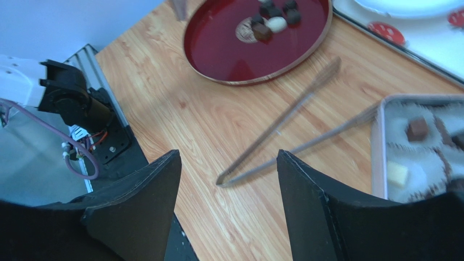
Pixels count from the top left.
Operator: Assuming grippers parked at each side edge of the image and the closer one picks things up, will the left gripper pick up the open tin @ (x=378, y=147)?
a. no
b. yes
Robot: a
Operator: To bring the open tin @ (x=378, y=147) to the middle of the view, should the viewport pan left or right?
a. left
b. right
Robot: b
